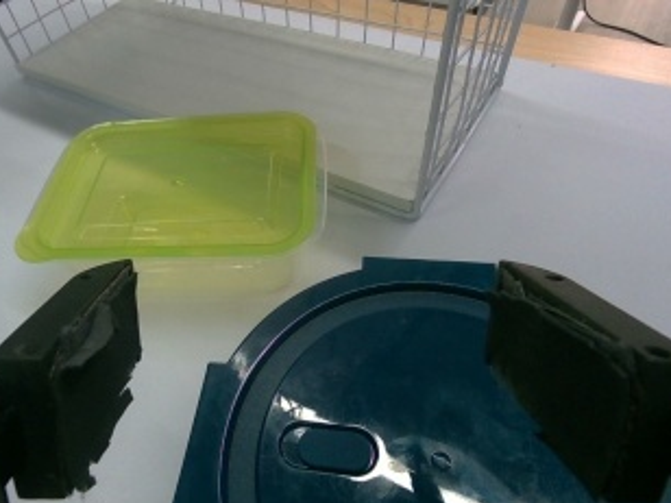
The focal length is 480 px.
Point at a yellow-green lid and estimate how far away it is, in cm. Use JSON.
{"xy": [177, 188], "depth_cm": 26.5}
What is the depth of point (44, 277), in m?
0.29
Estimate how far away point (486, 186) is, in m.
0.30
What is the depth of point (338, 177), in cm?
29.7
